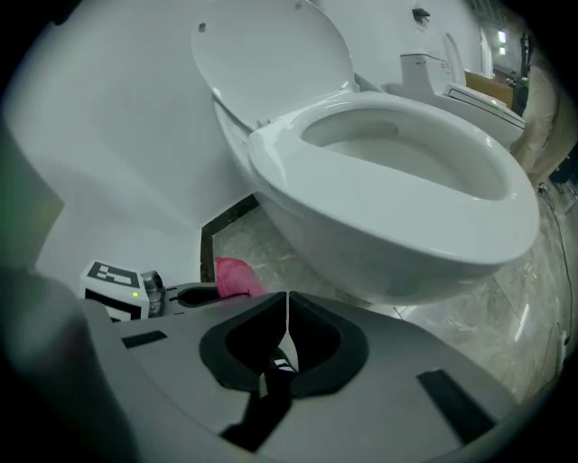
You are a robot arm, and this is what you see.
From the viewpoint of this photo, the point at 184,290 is 0.157 m away.
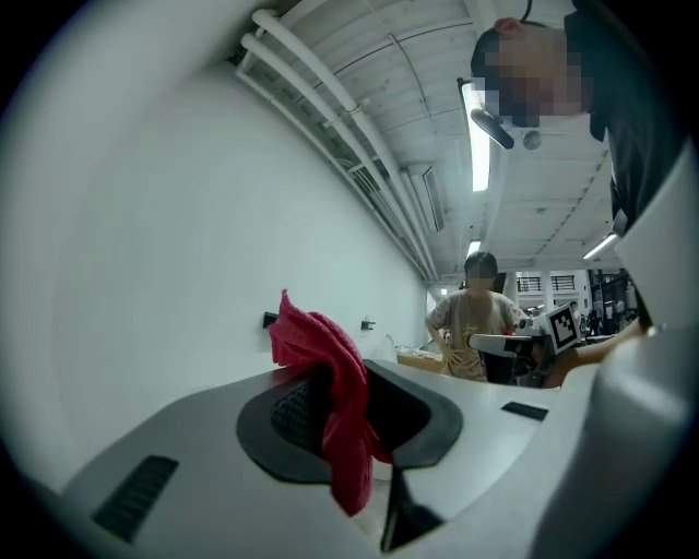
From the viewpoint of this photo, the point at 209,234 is 0.644 m away.
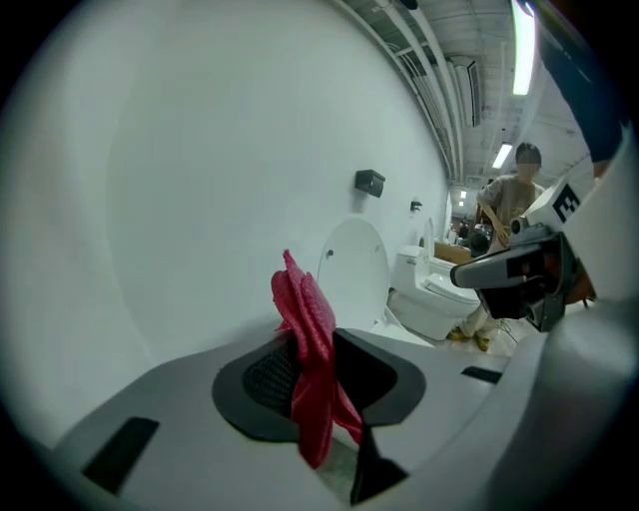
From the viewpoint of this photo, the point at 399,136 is 1.038 m away.
